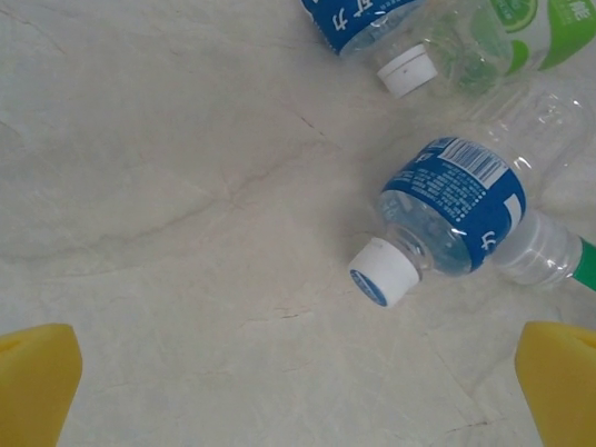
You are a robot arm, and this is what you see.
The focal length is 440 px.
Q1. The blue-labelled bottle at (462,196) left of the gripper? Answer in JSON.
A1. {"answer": false}

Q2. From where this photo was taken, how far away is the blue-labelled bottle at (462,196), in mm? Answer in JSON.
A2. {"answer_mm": 206}

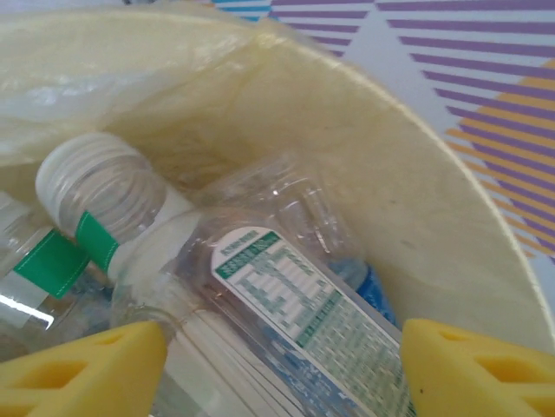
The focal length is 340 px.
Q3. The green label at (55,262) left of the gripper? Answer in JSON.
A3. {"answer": true}

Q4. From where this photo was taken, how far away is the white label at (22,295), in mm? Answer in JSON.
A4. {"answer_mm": 122}

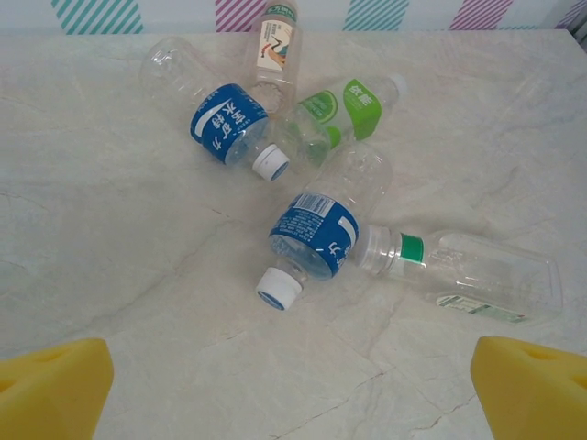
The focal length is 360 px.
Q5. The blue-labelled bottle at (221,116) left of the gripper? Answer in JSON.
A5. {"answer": true}

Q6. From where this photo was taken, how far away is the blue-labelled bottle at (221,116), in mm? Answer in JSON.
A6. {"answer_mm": 315}

